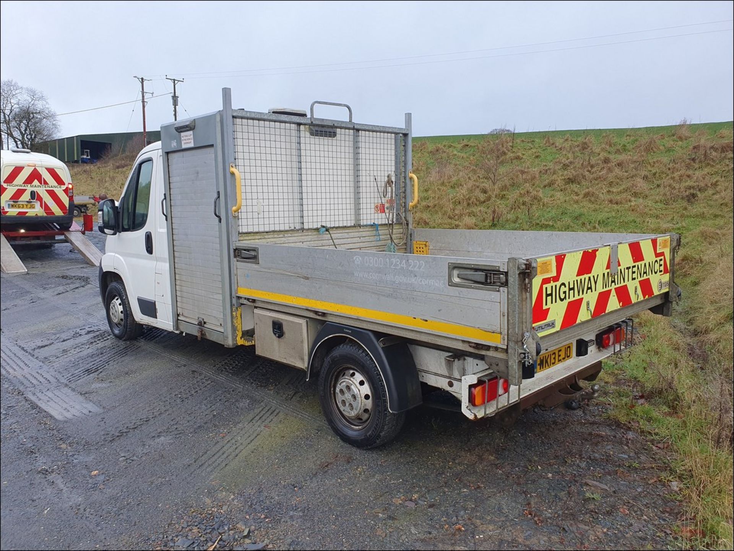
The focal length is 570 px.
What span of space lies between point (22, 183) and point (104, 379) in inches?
173

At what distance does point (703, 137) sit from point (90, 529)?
20.4 metres

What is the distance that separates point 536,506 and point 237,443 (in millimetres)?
2332

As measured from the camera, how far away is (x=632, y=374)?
5.85 meters

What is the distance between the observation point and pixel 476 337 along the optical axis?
11.5 ft

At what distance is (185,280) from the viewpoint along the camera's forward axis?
5.96m

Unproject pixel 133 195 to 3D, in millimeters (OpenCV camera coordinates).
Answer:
(-2743, -941, 6707)

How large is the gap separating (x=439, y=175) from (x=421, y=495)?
698 inches

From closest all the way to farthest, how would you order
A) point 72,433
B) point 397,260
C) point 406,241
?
point 397,260
point 72,433
point 406,241

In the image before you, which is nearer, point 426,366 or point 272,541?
point 272,541

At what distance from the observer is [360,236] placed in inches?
259

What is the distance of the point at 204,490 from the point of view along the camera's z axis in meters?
3.87

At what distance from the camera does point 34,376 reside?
240 inches

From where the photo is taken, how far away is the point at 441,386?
404 centimetres

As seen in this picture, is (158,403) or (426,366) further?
(158,403)

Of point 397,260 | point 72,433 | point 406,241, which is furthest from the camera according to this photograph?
point 406,241

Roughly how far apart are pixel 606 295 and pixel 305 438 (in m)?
2.59

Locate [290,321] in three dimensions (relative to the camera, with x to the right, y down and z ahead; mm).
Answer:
(-654, 393, 4883)

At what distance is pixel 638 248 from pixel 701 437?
1.52m

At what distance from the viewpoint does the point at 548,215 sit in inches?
579

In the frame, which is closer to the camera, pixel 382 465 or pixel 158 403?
pixel 382 465

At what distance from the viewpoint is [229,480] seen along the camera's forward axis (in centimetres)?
402

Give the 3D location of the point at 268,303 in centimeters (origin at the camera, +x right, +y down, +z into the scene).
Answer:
(-89, 25, 512)
